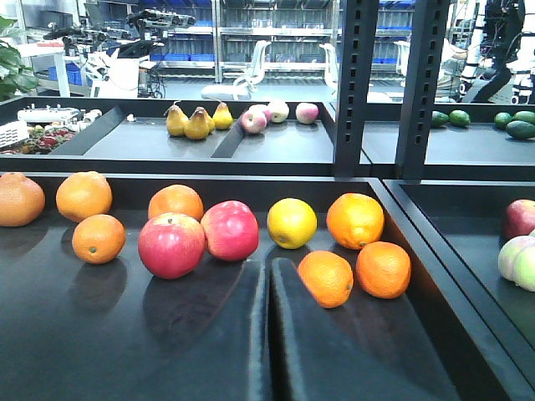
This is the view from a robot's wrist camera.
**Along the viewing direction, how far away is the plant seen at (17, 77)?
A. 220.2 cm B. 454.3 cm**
A

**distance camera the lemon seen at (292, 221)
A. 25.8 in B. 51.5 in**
A

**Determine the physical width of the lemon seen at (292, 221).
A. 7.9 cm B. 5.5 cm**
A

